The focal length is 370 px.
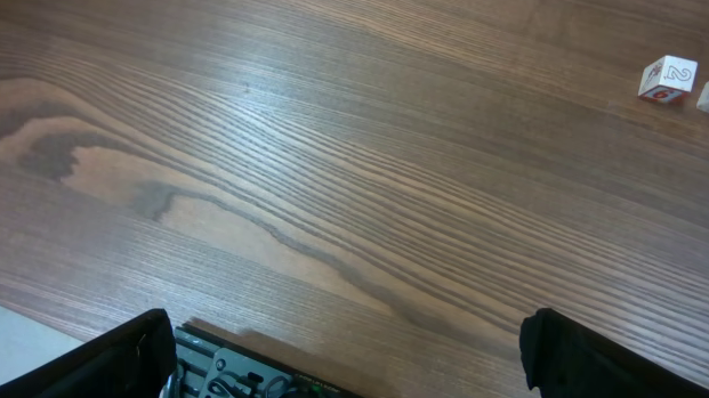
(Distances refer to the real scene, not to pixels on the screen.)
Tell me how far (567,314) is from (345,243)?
0.746ft

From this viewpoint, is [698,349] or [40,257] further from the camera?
[40,257]

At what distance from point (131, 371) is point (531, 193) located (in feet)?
1.22

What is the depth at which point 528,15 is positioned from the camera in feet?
1.28

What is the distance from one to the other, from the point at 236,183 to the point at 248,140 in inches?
1.85

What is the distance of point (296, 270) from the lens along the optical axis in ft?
1.25

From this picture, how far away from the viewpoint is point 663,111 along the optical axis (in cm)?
37.1

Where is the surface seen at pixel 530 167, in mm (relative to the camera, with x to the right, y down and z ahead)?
(178, -32, 374)

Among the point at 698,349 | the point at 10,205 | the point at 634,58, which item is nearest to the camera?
the point at 698,349

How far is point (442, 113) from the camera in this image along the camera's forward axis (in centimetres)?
38.5

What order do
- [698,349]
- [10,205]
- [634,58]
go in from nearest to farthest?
[698,349], [634,58], [10,205]

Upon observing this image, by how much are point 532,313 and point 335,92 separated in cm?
29.9

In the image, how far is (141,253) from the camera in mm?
393

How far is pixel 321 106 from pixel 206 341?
0.875 feet

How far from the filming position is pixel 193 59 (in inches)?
16.16

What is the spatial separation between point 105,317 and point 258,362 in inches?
7.08

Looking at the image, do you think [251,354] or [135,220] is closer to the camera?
[251,354]

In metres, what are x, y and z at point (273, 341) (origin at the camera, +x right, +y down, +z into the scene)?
(-0.082, 0.144, 0.374)

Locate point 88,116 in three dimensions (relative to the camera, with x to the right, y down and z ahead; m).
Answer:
(-0.301, -0.093, 0.413)

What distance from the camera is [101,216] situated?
400mm

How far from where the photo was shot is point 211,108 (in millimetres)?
403

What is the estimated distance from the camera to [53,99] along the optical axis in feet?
1.37

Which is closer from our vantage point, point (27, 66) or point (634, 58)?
point (634, 58)
